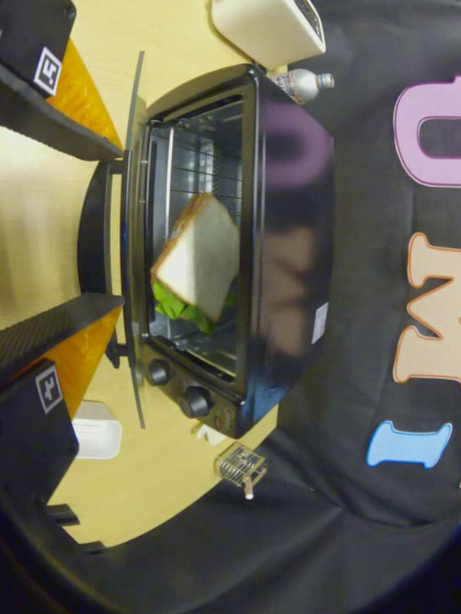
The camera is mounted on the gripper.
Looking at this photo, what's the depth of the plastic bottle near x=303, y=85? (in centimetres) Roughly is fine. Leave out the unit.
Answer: 33
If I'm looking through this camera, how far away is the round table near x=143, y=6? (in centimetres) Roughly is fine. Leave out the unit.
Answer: 19
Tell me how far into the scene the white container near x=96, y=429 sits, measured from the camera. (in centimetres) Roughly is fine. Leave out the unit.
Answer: 31
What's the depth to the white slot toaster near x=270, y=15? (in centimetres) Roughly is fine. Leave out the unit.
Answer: 25
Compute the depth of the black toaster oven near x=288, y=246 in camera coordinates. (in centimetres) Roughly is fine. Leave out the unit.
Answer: 24
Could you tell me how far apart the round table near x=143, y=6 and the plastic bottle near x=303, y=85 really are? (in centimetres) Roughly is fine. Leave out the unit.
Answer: 31
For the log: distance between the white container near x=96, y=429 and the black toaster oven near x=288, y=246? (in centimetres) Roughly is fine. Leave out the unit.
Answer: 35
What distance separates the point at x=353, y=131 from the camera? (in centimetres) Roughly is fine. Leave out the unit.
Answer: 49
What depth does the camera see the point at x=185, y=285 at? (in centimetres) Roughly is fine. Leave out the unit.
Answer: 26
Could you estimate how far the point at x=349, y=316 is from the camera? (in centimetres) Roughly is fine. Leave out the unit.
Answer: 61
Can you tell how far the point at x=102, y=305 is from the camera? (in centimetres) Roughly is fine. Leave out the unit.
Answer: 13
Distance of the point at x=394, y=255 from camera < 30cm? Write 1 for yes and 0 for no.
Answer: 0
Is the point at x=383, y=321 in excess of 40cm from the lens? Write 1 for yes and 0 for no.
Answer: 1
